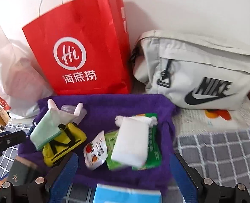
The white rolled cloth at 132,143 appears at a camera distance of 19 cm.
Seen from the camera, the folded purple towel at 132,108 lies at a depth of 31 cm.
Comparing the point at 28,85 and the grey checked bed cover at 228,156, the more distant object is the point at 28,85.
